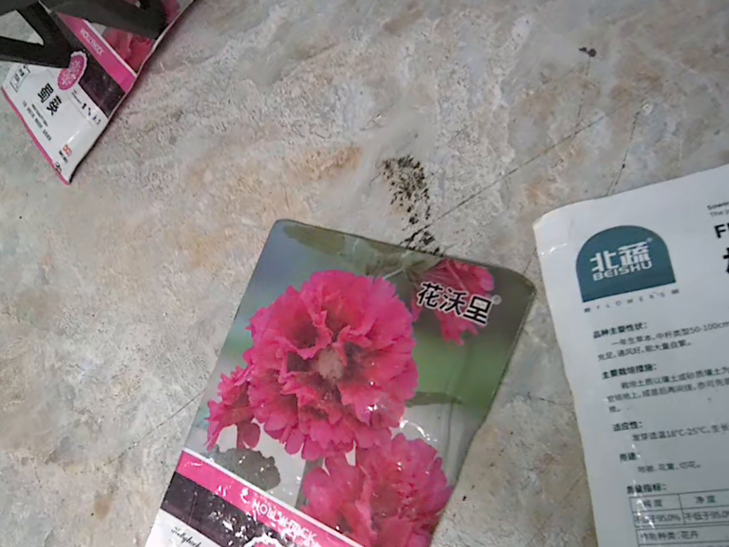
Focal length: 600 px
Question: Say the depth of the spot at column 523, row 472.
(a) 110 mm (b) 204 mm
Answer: (b) 204 mm

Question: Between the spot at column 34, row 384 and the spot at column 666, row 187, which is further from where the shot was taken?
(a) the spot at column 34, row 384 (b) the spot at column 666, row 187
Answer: (a) the spot at column 34, row 384

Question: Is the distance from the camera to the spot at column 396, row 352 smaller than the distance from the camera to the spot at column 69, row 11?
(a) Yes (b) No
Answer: (a) Yes

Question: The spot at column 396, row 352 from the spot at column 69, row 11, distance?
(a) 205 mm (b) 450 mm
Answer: (a) 205 mm

